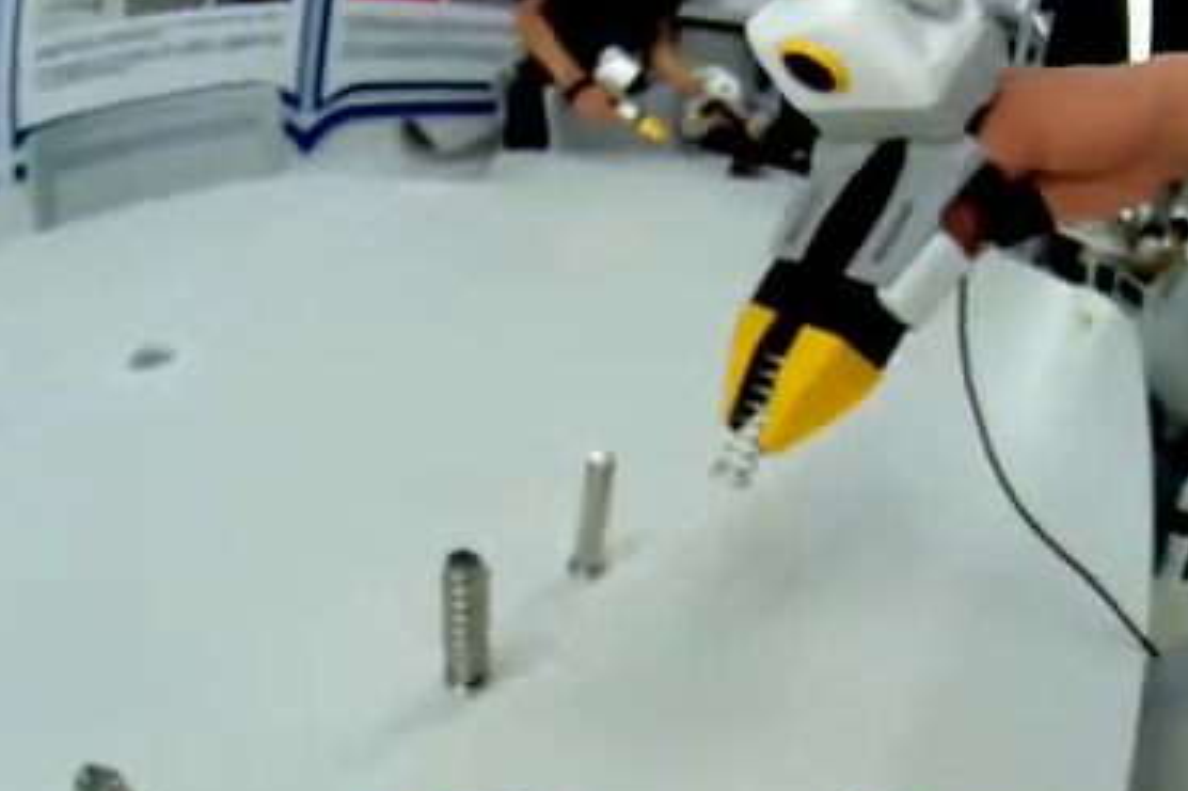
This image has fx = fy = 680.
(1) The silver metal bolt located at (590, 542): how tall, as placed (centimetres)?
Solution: 5.6
